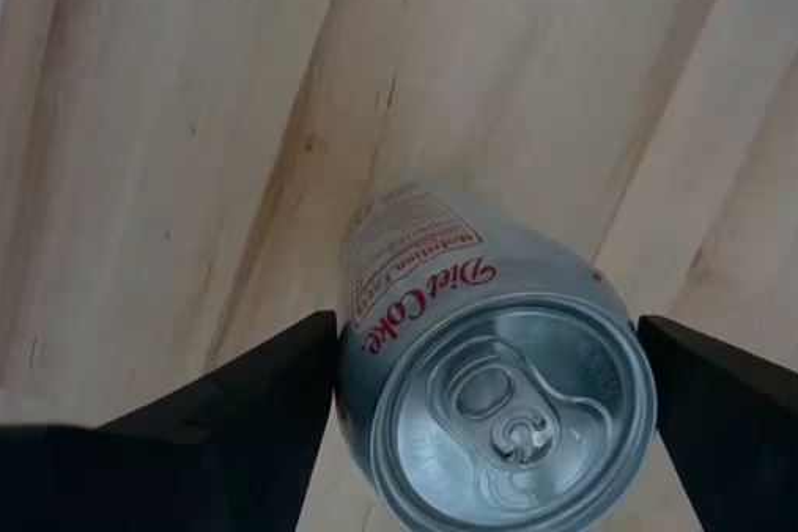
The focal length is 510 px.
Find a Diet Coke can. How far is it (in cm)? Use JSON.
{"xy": [488, 383], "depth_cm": 9.0}
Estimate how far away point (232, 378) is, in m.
0.07
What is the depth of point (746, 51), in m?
0.20
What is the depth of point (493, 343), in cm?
8.9
